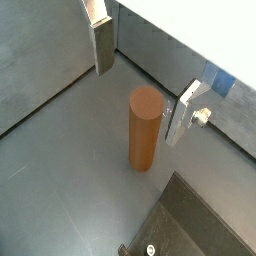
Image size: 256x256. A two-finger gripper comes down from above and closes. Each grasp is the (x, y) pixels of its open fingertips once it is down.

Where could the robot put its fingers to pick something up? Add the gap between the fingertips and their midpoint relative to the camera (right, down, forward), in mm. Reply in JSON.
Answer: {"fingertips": [[120, 119], [168, 128]], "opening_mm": 62, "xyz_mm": [25, -5, 203]}

